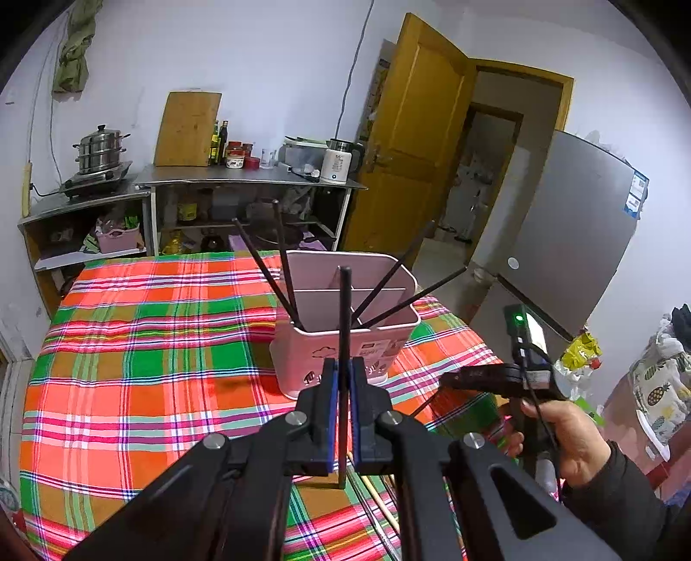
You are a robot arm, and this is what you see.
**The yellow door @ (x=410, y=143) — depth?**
Somewhere near 58.1in.

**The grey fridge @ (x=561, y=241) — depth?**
Somewhere near 31.4in.

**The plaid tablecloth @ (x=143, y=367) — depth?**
Somewhere near 9.8in.

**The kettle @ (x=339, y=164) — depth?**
Somewhere near 49.0in.

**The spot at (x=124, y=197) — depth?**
Somewhere near 29.2in.

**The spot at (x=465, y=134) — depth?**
Somewhere near 106.3in.

